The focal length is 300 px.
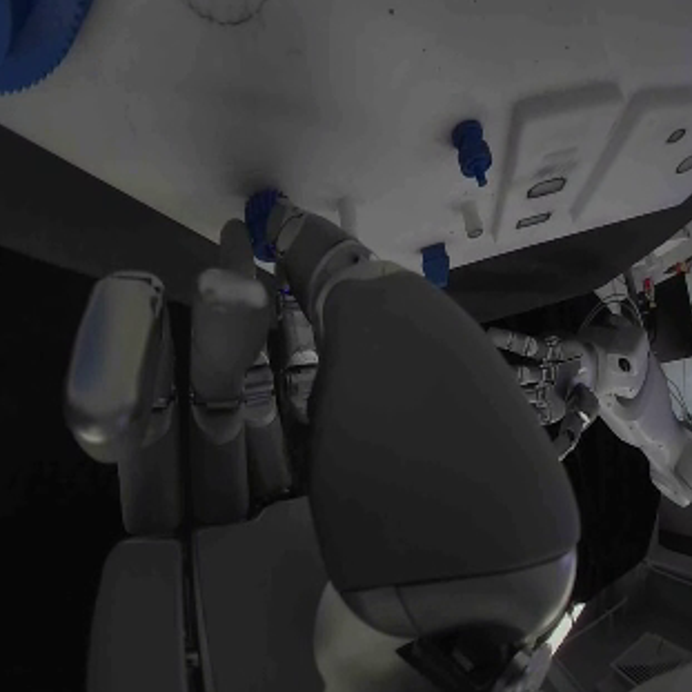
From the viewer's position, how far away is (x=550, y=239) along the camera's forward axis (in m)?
0.23

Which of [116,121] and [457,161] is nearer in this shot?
[116,121]

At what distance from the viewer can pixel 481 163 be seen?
104 millimetres

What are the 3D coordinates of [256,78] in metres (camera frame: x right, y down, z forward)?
(-0.027, -0.065, 0.074)

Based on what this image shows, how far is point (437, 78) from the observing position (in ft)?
0.27

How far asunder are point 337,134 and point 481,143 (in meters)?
0.06

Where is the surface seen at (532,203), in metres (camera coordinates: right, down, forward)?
(0.113, -0.066, 0.151)

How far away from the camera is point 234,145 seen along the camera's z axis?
0.10 meters

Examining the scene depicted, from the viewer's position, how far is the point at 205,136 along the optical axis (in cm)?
8.9

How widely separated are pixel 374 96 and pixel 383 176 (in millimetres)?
44

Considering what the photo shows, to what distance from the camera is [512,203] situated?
15.0 centimetres

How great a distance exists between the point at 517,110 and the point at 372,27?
68 millimetres

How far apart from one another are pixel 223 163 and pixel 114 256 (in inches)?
4.17

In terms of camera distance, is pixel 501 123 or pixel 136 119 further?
pixel 501 123

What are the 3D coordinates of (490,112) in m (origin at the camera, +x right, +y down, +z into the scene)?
(0.059, -0.074, 0.097)

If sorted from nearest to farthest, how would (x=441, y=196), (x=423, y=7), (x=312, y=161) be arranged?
(x=423, y=7)
(x=312, y=161)
(x=441, y=196)

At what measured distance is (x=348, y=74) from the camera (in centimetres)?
7.9

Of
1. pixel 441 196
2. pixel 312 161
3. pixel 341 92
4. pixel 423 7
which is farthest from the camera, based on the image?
pixel 441 196

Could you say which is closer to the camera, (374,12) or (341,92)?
(374,12)

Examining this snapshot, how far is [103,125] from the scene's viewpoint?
0.227 feet

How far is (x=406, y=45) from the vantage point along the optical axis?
7.1 centimetres

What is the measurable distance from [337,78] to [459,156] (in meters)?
0.06

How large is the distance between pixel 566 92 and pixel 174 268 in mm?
230
